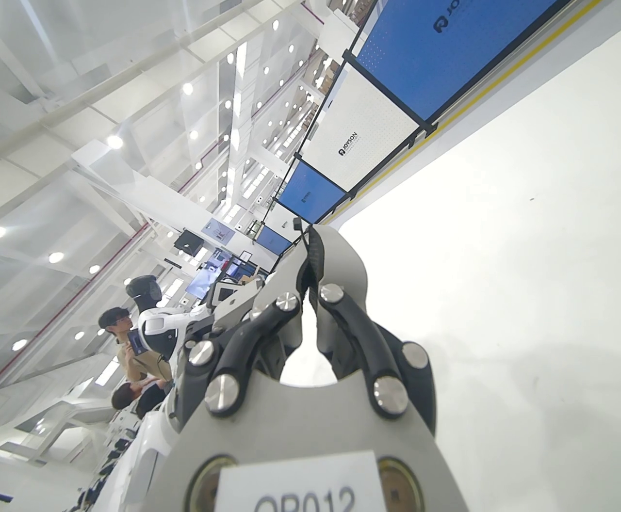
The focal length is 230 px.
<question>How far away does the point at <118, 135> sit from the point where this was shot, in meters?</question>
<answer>4.371m.</answer>
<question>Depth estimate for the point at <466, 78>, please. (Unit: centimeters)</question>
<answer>183.7cm.</answer>
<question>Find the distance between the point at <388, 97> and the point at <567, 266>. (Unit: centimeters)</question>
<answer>255.3cm.</answer>
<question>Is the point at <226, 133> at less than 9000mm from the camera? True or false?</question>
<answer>True.</answer>
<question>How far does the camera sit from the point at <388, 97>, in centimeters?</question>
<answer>217.3cm.</answer>
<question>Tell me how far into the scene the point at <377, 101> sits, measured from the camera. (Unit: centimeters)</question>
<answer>223.7cm.</answer>
